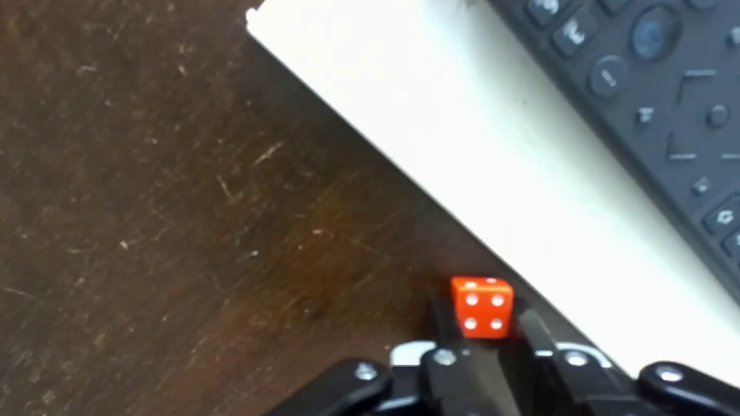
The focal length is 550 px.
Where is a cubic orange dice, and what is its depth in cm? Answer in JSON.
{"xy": [483, 308], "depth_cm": 16.1}
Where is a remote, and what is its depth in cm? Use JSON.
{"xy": [726, 162], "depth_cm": 14.2}
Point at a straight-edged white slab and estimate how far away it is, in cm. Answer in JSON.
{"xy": [538, 183], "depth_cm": 16.4}
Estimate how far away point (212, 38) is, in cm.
14.7
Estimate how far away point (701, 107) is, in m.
0.137
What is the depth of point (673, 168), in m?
0.143
